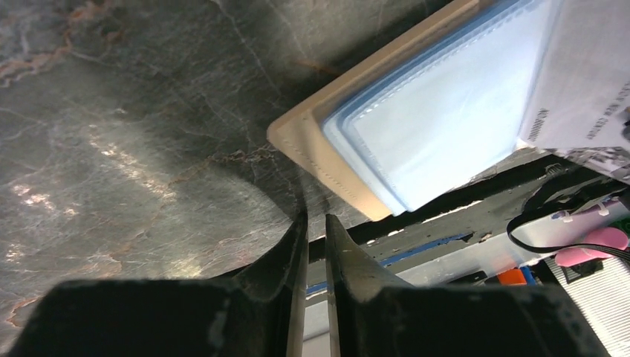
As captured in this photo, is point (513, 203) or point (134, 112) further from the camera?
point (513, 203)

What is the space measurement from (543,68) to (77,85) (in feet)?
0.383

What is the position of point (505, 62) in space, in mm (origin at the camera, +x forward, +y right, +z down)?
(85, 49, -31)

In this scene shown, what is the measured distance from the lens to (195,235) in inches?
5.12

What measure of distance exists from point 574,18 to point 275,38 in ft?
0.239

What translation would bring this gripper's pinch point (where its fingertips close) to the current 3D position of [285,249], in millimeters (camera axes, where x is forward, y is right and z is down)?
(-52, -8, 3)

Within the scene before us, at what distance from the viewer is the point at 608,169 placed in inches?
4.49

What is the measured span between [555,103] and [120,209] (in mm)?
140

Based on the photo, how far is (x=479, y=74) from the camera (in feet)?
0.280

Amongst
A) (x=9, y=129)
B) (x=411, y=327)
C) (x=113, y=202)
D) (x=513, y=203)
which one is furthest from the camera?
(x=513, y=203)

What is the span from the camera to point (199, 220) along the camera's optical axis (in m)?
0.121

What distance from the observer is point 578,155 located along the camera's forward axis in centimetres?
11.4

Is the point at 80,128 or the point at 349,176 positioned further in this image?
the point at 349,176

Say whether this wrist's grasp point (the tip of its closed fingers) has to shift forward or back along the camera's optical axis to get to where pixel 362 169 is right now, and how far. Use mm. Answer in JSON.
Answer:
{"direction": "back", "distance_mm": 47}

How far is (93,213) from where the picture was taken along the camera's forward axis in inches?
3.87

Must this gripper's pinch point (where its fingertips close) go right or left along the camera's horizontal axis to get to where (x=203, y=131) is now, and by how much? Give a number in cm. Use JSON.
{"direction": "left", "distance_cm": 2.9}

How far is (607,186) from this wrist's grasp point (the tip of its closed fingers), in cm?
23.9

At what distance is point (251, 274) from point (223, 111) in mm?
41

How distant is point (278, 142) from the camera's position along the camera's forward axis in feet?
0.289

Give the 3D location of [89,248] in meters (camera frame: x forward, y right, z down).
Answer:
(0.114, -0.083, 0.025)

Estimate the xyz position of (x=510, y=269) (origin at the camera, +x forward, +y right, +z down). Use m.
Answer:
(0.623, 0.370, 0.174)

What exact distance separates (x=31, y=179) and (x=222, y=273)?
109 mm

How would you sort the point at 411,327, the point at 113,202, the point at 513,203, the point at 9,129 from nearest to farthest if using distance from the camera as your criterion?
1. the point at 411,327
2. the point at 9,129
3. the point at 113,202
4. the point at 513,203

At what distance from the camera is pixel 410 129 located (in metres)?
0.093

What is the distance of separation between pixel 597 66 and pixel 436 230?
16.6 cm

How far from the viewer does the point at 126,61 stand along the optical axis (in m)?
0.063

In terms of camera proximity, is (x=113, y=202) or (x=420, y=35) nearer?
(x=420, y=35)
